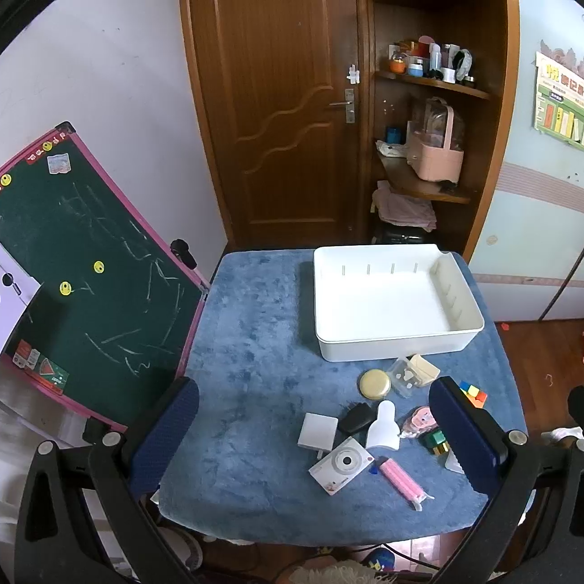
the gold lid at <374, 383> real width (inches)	2
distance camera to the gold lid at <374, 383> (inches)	17
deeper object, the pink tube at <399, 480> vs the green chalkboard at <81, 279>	green chalkboard
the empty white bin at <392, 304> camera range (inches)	23
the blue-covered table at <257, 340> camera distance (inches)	21
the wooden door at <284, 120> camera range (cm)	117
